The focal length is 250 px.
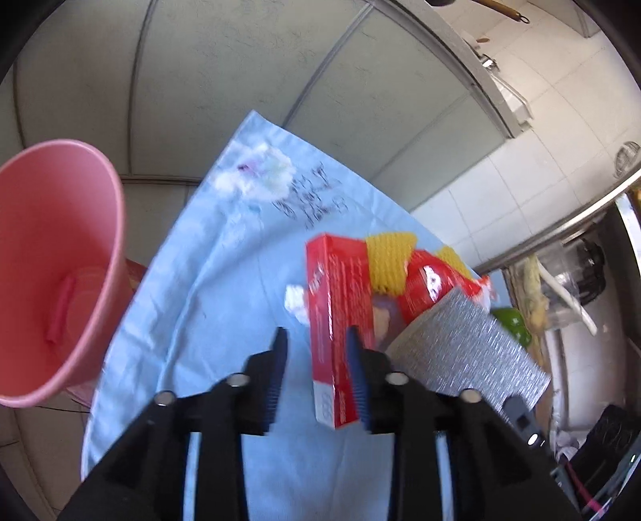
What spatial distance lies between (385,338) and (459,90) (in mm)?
705

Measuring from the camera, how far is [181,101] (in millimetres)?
388

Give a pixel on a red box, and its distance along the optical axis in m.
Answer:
(339,320), 0.156 m

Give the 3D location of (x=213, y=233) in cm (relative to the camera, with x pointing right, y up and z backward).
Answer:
(-7.8, 2.8, -16.9)

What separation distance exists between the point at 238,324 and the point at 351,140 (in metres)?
0.652

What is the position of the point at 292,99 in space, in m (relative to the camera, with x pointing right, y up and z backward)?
(-0.062, 0.403, -0.475)

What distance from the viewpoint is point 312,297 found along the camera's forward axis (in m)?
0.164

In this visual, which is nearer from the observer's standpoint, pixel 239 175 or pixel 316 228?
pixel 239 175

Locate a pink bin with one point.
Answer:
[52, 273]

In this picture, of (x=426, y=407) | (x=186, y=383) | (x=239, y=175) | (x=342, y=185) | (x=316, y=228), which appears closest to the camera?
(x=426, y=407)

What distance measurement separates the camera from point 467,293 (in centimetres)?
20.5

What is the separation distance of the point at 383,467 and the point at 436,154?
899mm

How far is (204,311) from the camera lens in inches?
5.87

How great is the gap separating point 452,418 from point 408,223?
275 mm

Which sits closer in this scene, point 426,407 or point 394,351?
point 426,407

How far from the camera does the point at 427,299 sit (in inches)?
8.40

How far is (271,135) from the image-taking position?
9.30 inches

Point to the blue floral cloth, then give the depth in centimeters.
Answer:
(224,280), 16.4 centimeters

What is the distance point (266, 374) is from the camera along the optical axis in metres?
0.085

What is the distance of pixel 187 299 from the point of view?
0.144m
